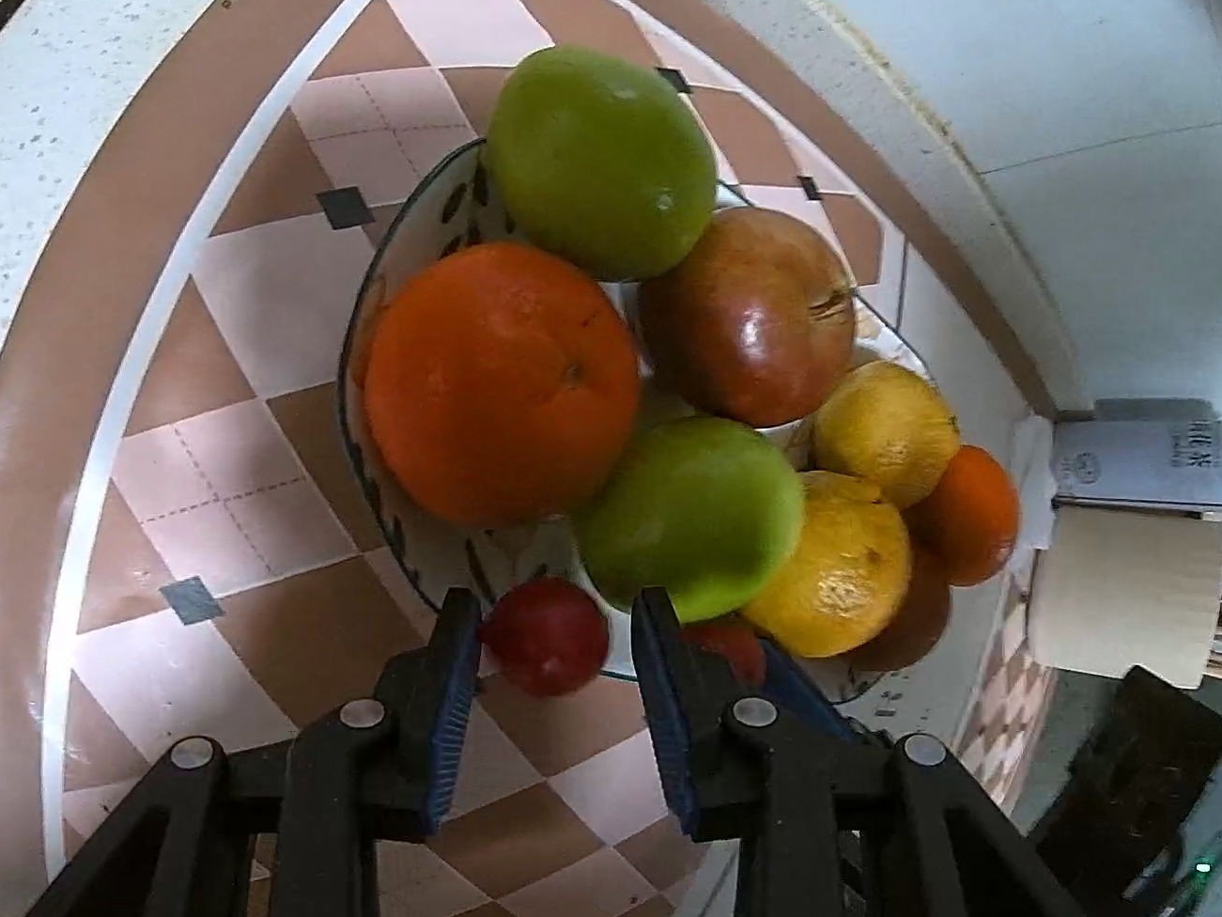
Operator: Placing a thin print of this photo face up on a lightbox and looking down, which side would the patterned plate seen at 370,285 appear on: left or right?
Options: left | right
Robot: left
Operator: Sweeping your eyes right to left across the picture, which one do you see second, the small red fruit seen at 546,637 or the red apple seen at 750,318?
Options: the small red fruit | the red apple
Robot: the small red fruit
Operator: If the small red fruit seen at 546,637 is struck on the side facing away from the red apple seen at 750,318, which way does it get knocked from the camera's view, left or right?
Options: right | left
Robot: right
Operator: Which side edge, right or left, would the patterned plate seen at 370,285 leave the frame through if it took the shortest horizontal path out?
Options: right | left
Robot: left
